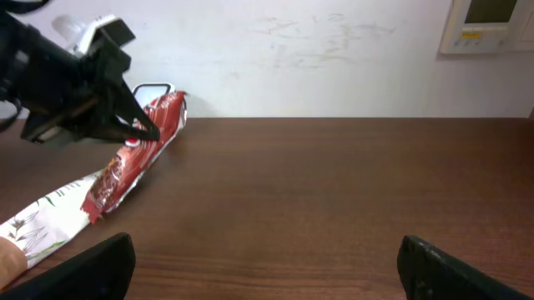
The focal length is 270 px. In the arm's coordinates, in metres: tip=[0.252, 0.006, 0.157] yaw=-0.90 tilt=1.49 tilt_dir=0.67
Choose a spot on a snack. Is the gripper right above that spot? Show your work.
Snack: at (139, 152)
Going straight down, the gripper lands: below the image
Error right in the image ≈ -0.164 m
Error up in the image ≈ 0.235 m
Image right, in the arm's axes = (cos(yaw), sin(yaw)) = (cos(-0.90), sin(-0.90)) = (0.622, -0.783)
Image up, in the arm's axes = (-sin(yaw), cos(yaw)) = (0.783, 0.622)
Move = error right · image right + error up · image up = -0.164 · (0.622, -0.783) + 0.235 · (0.783, 0.622) = (0.082, 0.275) m
Target = tip + move = (0.252, 0.006) + (0.082, 0.275) = (0.334, 0.281) m
Length of the move = √(0.082² + 0.275²) = 0.287 m
Lined up (within 0.02 m)? 0.287 ≥ 0.02, so no
